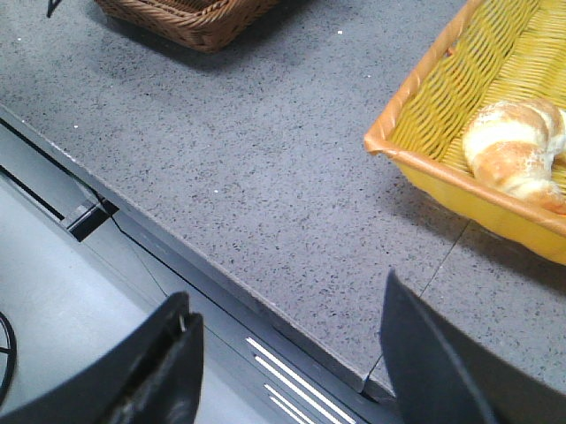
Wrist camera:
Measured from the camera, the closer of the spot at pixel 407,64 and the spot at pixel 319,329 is the spot at pixel 319,329.
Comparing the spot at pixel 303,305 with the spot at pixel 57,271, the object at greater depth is the spot at pixel 57,271.
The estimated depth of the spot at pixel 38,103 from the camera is 43.8 cm.
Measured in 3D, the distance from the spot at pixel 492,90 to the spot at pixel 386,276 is 21.4 cm.
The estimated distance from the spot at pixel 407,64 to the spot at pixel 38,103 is 37.1 cm.
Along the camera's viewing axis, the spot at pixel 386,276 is 30.7 cm out.
